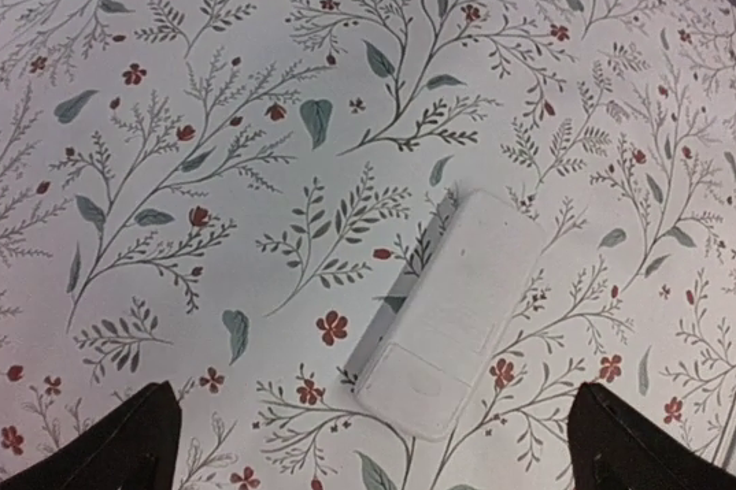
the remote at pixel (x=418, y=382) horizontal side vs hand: right
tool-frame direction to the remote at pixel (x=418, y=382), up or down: down
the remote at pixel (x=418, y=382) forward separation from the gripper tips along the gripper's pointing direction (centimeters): 9.2
